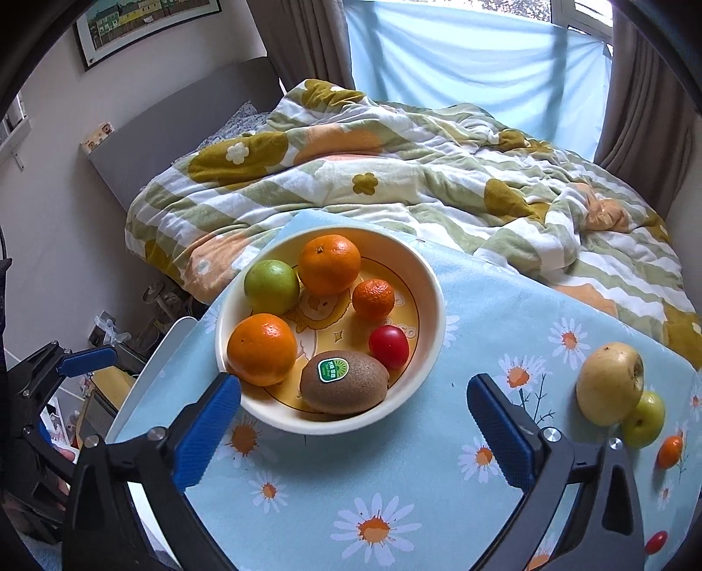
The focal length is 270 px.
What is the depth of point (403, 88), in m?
1.074
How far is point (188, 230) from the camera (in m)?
0.656
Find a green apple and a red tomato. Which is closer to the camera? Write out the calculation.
Green apple: pixel (271, 284), depth: about 22.6 cm
Red tomato: pixel (388, 345), depth: about 19.7 cm
Comparison: 19.7 < 22.6
Answer: red tomato
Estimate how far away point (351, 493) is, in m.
0.166
